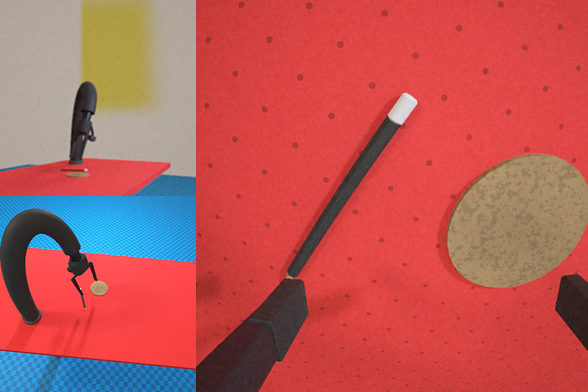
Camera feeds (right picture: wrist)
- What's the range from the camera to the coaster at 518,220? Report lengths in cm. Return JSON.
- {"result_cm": 16.8}
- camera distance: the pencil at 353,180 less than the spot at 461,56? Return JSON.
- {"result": false}
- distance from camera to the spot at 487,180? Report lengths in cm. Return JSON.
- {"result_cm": 15.4}
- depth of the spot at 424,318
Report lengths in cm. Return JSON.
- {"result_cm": 21.3}
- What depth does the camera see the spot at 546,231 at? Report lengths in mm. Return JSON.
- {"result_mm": 173}
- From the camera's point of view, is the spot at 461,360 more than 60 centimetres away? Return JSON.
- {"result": false}
